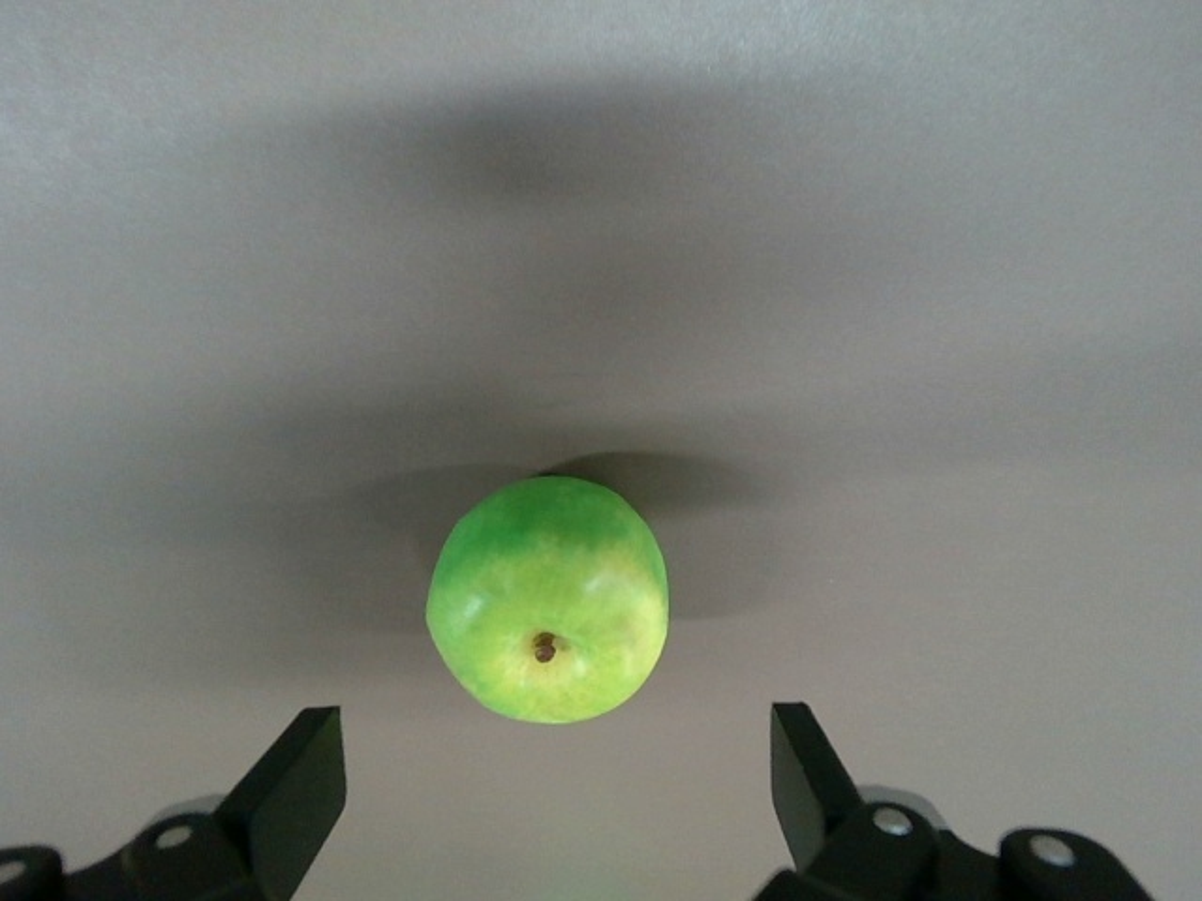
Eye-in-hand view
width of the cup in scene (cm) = Not found.
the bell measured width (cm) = Not in this picture.
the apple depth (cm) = 22.3
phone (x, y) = No phone visible.
